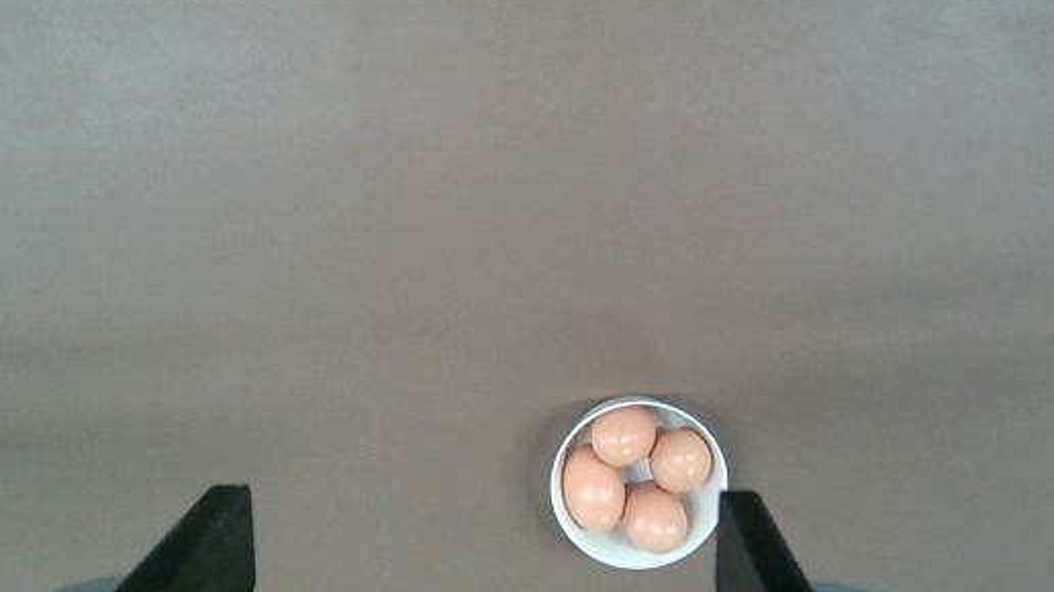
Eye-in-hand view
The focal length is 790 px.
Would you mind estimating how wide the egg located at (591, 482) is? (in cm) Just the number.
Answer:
5
